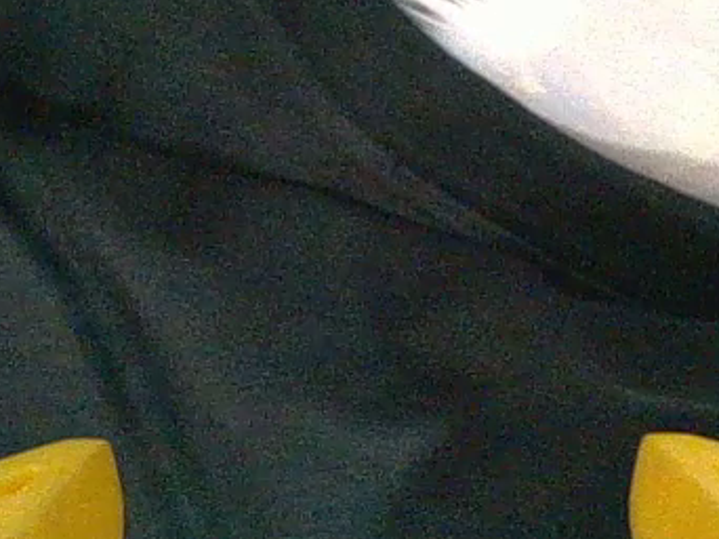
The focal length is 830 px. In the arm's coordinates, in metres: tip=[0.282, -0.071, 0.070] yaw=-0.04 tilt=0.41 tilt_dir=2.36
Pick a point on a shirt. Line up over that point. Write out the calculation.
Shirt: at (226, 295)
Where the gripper would land: (468, 313)
Error right in the picture ≈ -0.045 m
Error up in the picture ≈ 0.000 m
Picture right, in the arm's axes = (cos(yaw), sin(yaw)) = (cos(-0.04), sin(-0.04)) = (0.999, -0.040)
Picture up, in the arm's axes = (-sin(yaw), cos(yaw)) = (0.040, 0.999)
Move = error right * picture right + error up * picture up = -0.045 * (0.999, -0.040) + 0.000 * (0.040, 0.999) = (-0.045, 0.002) m
Target = tip + move = (0.282, -0.071) + (-0.045, 0.002) = (0.237, -0.069) m
Length of the move = sqrt((-0.045)^2 + 0.002^2) = 0.045 m
Lined up already (within 0.02 m)? 0.045 >= 0.02, so no
